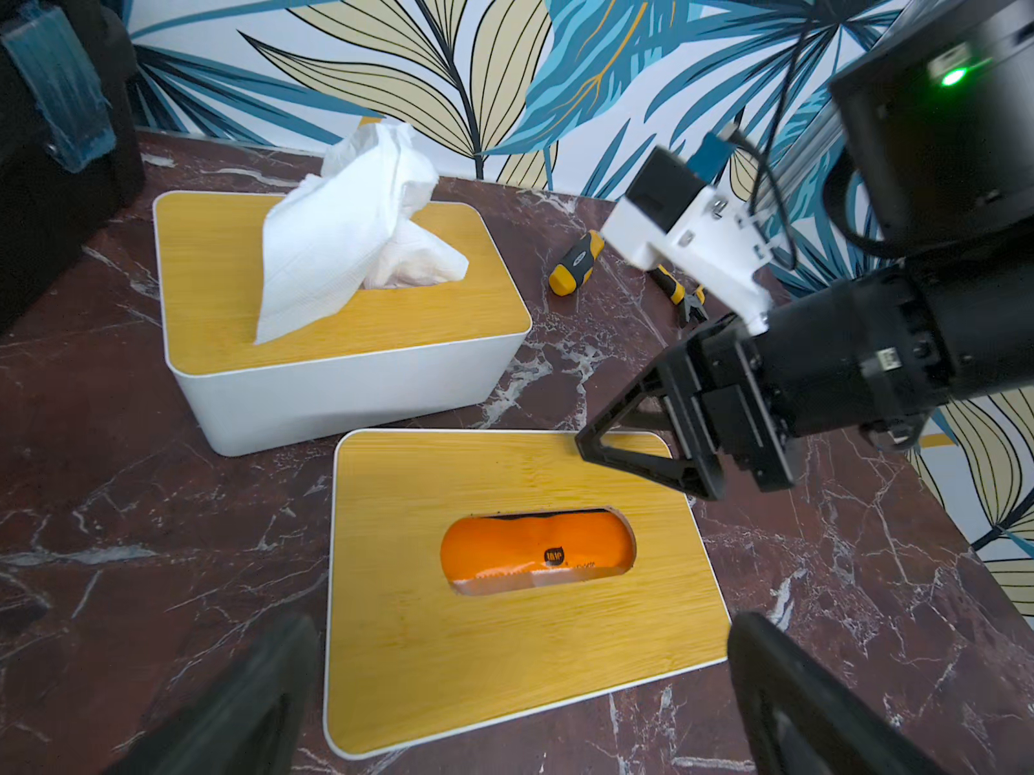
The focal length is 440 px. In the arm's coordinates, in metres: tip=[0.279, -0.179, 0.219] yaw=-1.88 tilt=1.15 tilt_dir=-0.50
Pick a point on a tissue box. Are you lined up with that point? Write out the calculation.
Tissue box: pixel (411, 353)
Where the gripper would land, going straight down: (412, 681)
Error right in the image ≈ -0.024 m
Error up in the image ≈ 0.159 m
Image right, in the arm's axes = (cos(yaw), sin(yaw)) = (cos(-1.88), sin(-1.88)) = (-0.304, -0.953)
Image up, in the arm's axes = (-sin(yaw), cos(yaw)) = (0.953, -0.304)
Move = error right · image right + error up · image up = -0.024 · (-0.304, -0.953) + 0.159 · (0.953, -0.304) = (0.159, -0.025) m
Goal = tip + move = (0.279, -0.179) + (0.159, -0.025) = (0.438, -0.204) m
Distance to move = √(0.159² + (-0.025)²) = 0.161 m
Lined up (within 0.02 m)? 0.161 ≥ 0.02, so no
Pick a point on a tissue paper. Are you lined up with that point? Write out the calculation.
Tissue paper: pixel (329, 230)
Where the gripper would land, going straight down: (412, 681)
Error right in the image ≈ -0.075 m
Error up in the image ≈ 0.161 m
Image right, in the arm's axes = (cos(yaw), sin(yaw)) = (cos(-1.88), sin(-1.88)) = (-0.304, -0.953)
Image up, in the arm's axes = (-sin(yaw), cos(yaw)) = (0.953, -0.304)
Move = error right · image right + error up · image up = -0.075 · (-0.304, -0.953) + 0.161 · (0.953, -0.304) = (0.176, 0.023) m
Goal = tip + move = (0.279, -0.179) + (0.176, 0.023) = (0.455, -0.156) m
Distance to move = √(0.176² + 0.023²) = 0.177 m
Lined up (within 0.02 m)? 0.177 ≥ 0.02, so no
